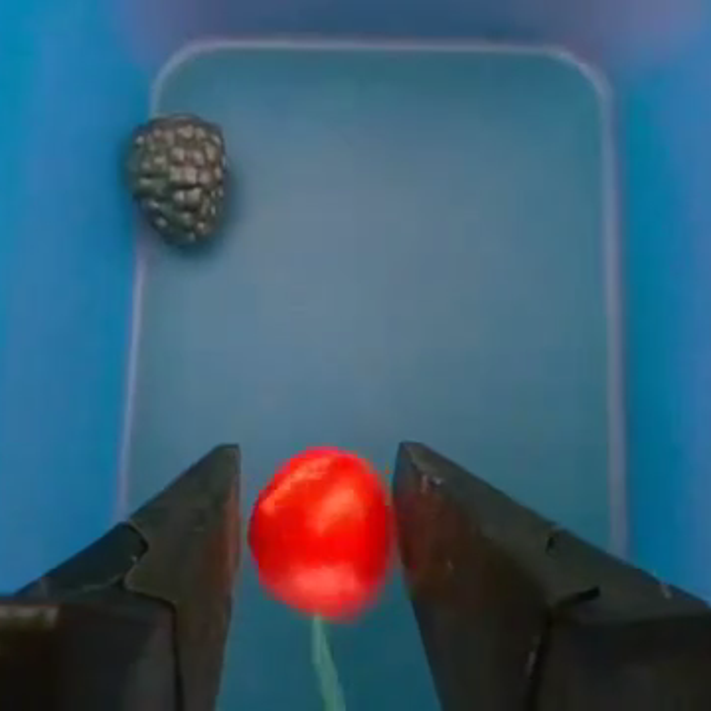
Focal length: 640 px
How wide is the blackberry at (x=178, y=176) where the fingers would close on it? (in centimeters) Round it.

The physical width of the blackberry at (x=178, y=176) comes out to 2 cm.

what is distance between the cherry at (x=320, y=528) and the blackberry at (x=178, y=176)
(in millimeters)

The cherry at (x=320, y=528) and the blackberry at (x=178, y=176) sit about 79 mm from each other.

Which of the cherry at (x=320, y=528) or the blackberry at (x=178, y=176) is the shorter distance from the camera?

Of the blackberry at (x=178, y=176) and the cherry at (x=320, y=528), the one nearer the lens is the cherry.

